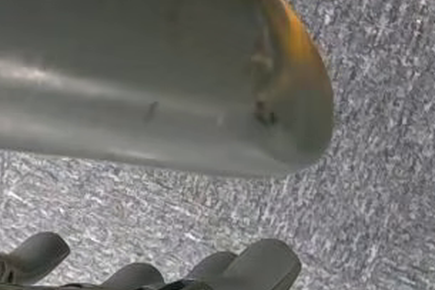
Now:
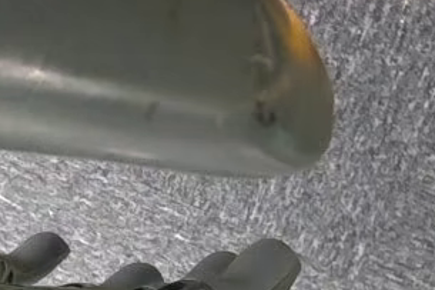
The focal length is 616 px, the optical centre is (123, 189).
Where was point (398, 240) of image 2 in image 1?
[412, 243]
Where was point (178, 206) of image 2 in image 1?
[190, 205]
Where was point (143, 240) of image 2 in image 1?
[154, 239]
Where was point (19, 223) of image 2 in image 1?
[30, 220]
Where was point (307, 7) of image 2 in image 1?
[322, 7]
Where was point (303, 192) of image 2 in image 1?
[315, 193]
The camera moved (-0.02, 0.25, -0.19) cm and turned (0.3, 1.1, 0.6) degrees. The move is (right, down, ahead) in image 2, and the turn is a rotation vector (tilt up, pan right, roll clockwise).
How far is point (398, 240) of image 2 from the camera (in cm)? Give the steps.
In image 1: (412, 243)
Lens distortion: small
Without the rotation = (412, 243) rotated by (-0.3, -1.1, -0.6) degrees = (398, 243)
Disparity in y = 243 − 240 = 3 px, too small to triangulate
Depth ≈ 62.1 cm
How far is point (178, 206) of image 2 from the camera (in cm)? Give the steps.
In image 1: (190, 205)
Lens distortion: small
Without the rotation = (190, 205) rotated by (-0.3, -1.1, -0.6) degrees = (178, 208)
Disparity in y = 208 − 206 = 2 px, too small to triangulate
Depth ≈ 74.0 cm
